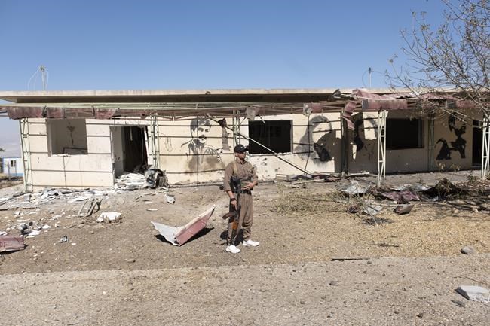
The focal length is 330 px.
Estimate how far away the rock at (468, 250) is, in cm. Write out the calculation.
Edges: (459, 251), (475, 251)
Real size ~ 26.1 cm
Size in the image = 475 - 459 = 16 px
Distance = focal length * real size / size in the image = 330 * 26.1 / 16 = 538.3 cm
